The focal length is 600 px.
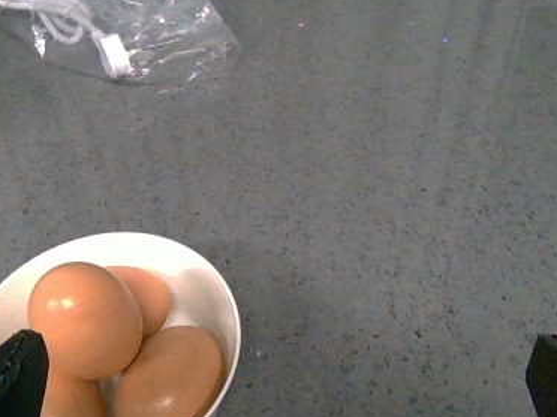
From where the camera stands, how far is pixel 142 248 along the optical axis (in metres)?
0.283

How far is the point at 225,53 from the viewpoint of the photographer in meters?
0.461

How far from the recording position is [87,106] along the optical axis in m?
0.437

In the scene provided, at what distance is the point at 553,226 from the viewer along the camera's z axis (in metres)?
0.352

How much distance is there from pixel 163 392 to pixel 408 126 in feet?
0.863

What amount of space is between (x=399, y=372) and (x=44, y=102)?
324 mm

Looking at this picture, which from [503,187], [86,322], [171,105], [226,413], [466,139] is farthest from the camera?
[171,105]

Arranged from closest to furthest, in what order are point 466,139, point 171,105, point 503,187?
point 503,187 < point 466,139 < point 171,105

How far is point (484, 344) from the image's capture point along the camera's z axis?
0.970 feet

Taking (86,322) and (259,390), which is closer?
(86,322)

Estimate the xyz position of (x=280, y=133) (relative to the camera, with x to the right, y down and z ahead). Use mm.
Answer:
(1, -51, 413)

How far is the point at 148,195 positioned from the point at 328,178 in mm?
113

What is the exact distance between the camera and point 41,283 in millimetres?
221

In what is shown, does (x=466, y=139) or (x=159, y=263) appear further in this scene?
(x=466, y=139)

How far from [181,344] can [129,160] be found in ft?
0.591

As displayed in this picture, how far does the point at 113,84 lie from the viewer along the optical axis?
0.458 meters

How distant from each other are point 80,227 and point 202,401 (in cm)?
16.0

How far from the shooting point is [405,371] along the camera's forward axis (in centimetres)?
28.5

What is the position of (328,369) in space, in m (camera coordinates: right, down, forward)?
(0.023, 0.077, 0.284)

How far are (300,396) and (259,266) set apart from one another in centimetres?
7.9

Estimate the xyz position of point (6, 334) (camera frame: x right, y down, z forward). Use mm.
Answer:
(-122, 56, 257)

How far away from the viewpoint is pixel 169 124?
42.2 centimetres

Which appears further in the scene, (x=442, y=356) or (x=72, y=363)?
(x=442, y=356)
